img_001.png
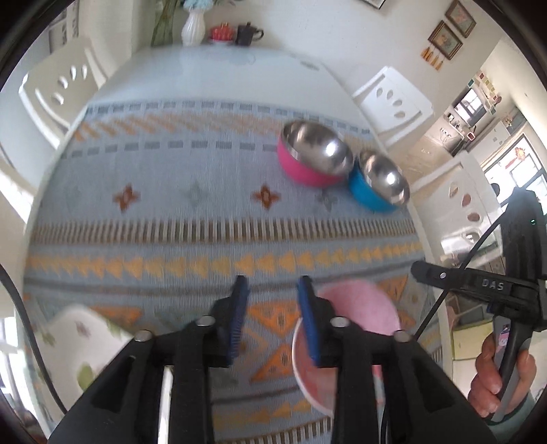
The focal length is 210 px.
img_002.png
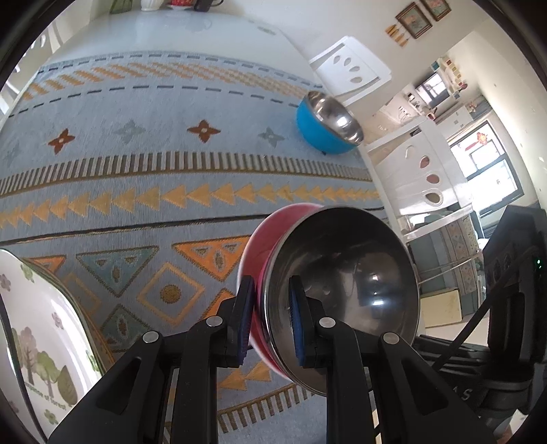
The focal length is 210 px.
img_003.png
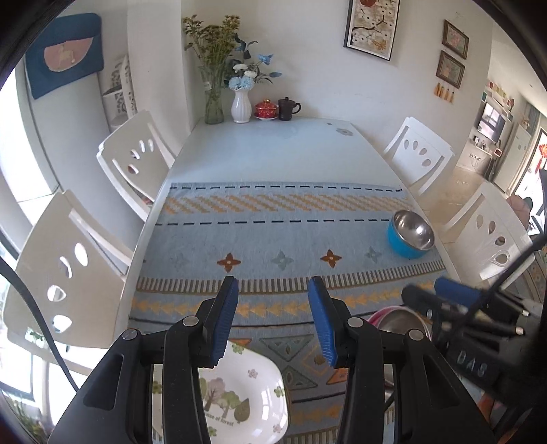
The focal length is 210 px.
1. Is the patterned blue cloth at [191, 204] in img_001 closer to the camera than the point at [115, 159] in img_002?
no
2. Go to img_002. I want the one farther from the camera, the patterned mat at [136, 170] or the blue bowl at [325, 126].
the blue bowl
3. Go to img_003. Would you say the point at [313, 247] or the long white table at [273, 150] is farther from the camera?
the long white table at [273, 150]
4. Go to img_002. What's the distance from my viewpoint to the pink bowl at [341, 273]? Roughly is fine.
167 mm
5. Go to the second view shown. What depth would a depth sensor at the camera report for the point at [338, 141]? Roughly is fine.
275 mm
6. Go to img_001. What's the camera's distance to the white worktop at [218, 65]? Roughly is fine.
467 mm
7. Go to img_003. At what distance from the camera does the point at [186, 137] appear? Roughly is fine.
808 mm
